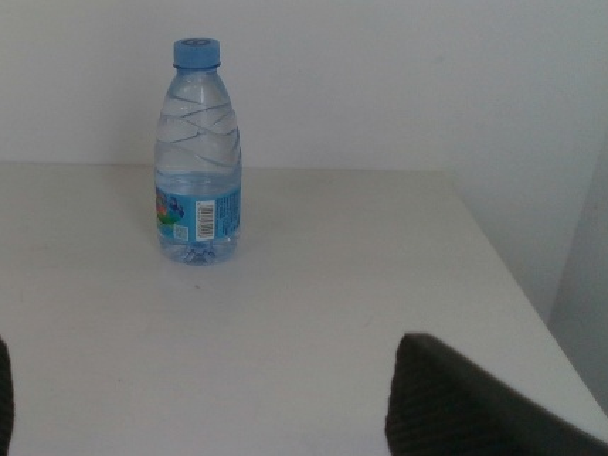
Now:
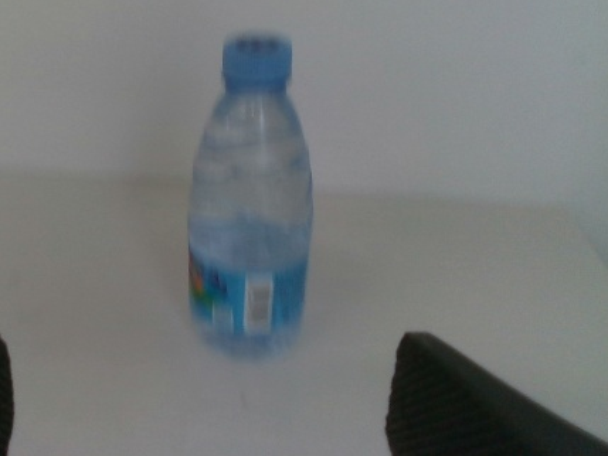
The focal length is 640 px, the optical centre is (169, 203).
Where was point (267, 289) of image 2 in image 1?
[211, 206]
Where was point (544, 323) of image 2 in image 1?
[413, 240]
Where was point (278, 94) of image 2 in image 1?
[212, 74]
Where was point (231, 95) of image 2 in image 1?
[180, 76]
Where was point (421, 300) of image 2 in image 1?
[327, 230]
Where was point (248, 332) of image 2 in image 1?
[200, 245]
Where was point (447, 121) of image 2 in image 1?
[345, 105]
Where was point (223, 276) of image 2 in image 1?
[179, 200]
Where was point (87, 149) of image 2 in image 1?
[73, 138]
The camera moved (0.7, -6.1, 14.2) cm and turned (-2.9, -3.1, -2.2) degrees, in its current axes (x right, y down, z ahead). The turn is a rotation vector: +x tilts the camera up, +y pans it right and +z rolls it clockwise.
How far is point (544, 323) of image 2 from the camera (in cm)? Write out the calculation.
In image 1: (413, 240)
Lens distortion: small
Without the rotation = (413, 240) rotated by (2.9, 3.1, 2.2) degrees = (452, 218)
Parallax in y = 218 - 323 = -105 px
Pixels from centre = 218 - 203 = 15 px
Depth = (focal length * move down - pixels from centre * move ahead) / parallax = (640 * (-6.1) - 15 * 14.2) / (-105) = (-3904 - 213) / (-105) = -4117 / (-105) = 39.2 cm
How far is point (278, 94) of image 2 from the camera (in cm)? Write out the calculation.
In image 1: (212, 74)
Lens distortion: small
Without the rotation = (212, 74) rotated by (2.9, 3.1, 2.2) degrees = (253, 42)
Parallax in y = 42 - 94 = -52 px
Pixels from centre = 42 - 203 = -161 px
Depth = (focal length * move down - pixels from centre * move ahead) / parallax = (640 * (-6.1) - (-161) * 14.2) / (-52) = (-3904 - (-2286.2)) / (-52) = -1617.8 / (-52) = 31.1 cm
